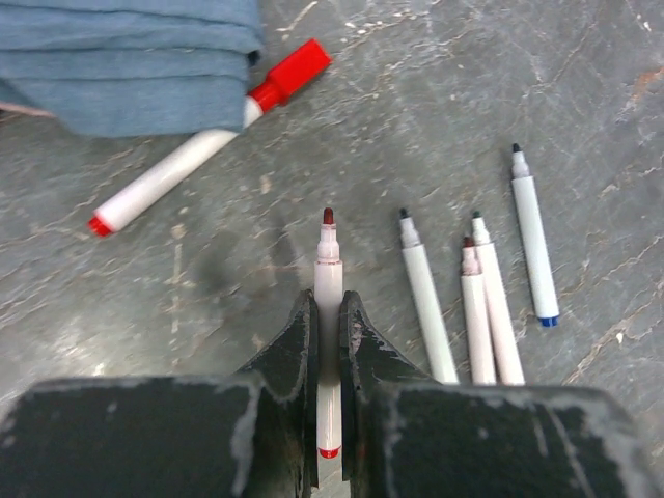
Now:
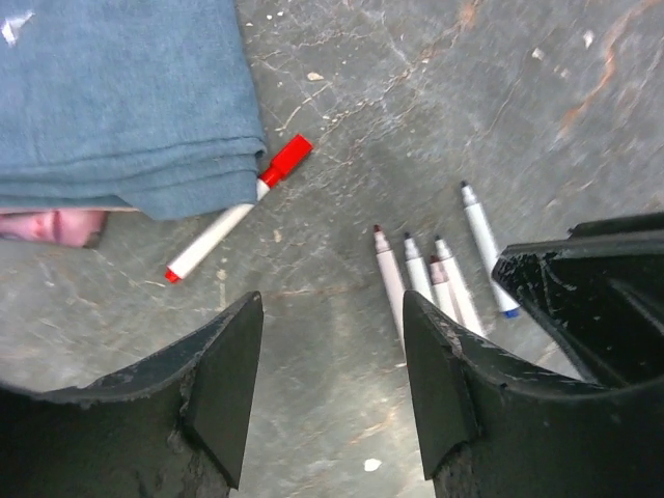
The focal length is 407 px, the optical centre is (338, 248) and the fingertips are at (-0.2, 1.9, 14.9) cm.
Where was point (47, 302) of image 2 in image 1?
out of view
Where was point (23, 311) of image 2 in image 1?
out of view
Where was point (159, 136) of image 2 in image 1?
out of view
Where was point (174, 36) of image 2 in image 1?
out of view
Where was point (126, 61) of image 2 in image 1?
out of view
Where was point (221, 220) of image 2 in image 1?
[185, 150]
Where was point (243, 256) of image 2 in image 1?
[212, 208]
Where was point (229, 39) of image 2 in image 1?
out of view
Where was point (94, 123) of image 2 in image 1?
out of view
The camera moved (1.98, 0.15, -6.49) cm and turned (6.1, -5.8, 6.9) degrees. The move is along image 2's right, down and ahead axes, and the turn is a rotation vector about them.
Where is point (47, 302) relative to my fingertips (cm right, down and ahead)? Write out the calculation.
In image 1: out of view, so can't triangulate
Estimated depth ≈ 19.9 cm
Right of the camera ≈ -14.5 cm
Down from the camera ≈ 2.7 cm
From the fingertips = (right, down, depth) − fingertips = (-14.5, 2.7, 19.9) − (-0.2, 1.9, 14.9) = (-14.3, 0.8, 5.0) cm
If I closed now, would that point be between the fingertips? no
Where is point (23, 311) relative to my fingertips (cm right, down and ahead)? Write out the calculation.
In image 1: out of view, so can't triangulate
Estimated depth ≈ 19.6 cm
Right of the camera ≈ -15.4 cm
Down from the camera ≈ 3.1 cm
From the fingertips = (right, down, depth) − fingertips = (-15.4, 3.1, 19.6) − (-0.2, 1.9, 14.9) = (-15.2, 1.2, 4.7) cm
If I closed now, would that point be between the fingertips? no
